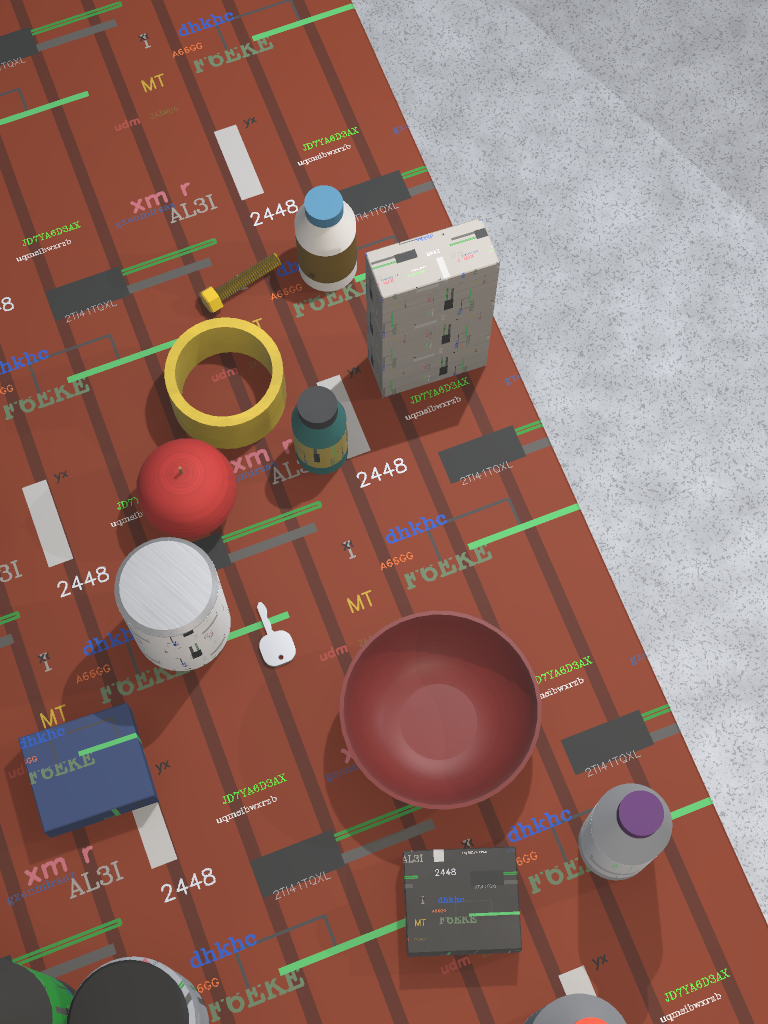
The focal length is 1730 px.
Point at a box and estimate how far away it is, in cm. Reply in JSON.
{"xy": [88, 770], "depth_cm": 126.3}
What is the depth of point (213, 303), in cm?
139.9
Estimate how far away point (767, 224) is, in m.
2.158
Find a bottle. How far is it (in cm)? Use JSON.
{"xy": [319, 431], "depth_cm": 129.6}
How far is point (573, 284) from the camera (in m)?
2.132
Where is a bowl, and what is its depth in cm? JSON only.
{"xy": [440, 710], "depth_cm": 130.2}
